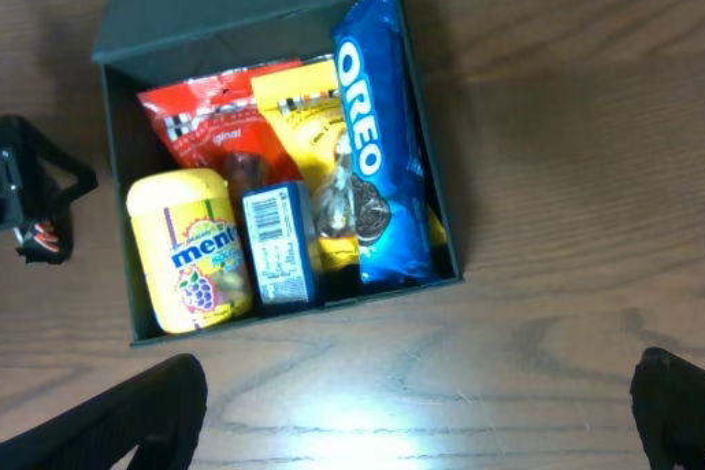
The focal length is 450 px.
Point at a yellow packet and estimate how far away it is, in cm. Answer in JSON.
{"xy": [296, 92], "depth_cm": 30.0}
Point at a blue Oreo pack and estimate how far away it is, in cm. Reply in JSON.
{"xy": [386, 155], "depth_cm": 24.7}
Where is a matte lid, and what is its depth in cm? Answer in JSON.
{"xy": [167, 10], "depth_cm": 27.9}
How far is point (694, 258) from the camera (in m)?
0.306
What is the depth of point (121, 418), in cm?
7.2
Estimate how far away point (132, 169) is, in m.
0.280
